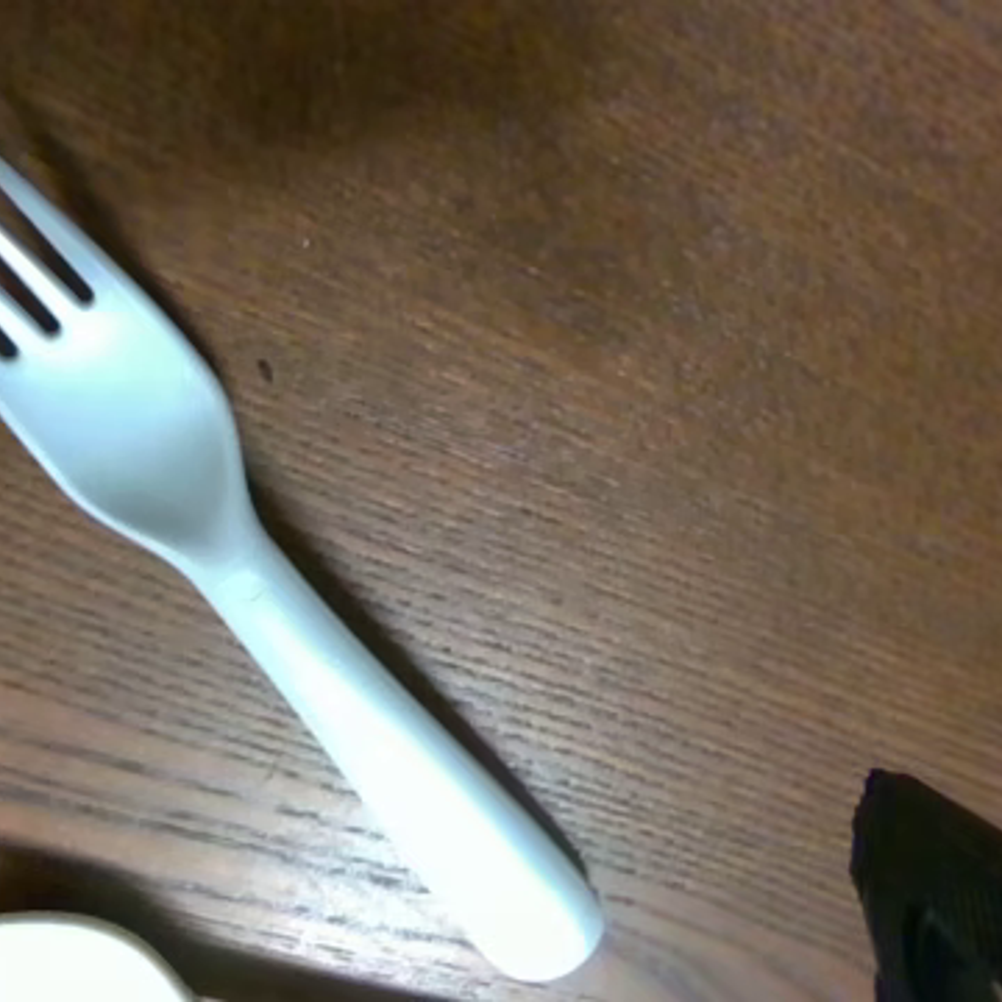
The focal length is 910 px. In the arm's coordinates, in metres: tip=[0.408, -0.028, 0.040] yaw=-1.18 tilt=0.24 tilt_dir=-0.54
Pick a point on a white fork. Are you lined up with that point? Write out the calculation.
White fork: pixel (107, 393)
Going straight down, the gripper lands at: (346, 661)
Offset right in the picture ≈ -0.031 m
Offset up in the picture ≈ 0.040 m
Picture right, in the arm's axes = (cos(yaw), sin(yaw)) = (cos(-1.18), sin(-1.18)) = (0.381, -0.925)
Picture up, in the arm's axes = (-sin(yaw), cos(yaw)) = (0.925, 0.381)
Move = offset right × picture right + offset up × picture up = -0.031 × (0.381, -0.925) + 0.040 × (0.925, 0.381) = (0.025, 0.044) m
Target = tip + move = (0.408, -0.028) + (0.025, 0.044) = (0.433, 0.016) m
Distance to move = √(0.025² + 0.044²) = 0.051 m
Lined up (within 0.02 m)? 0.051 ≥ 0.02, so no
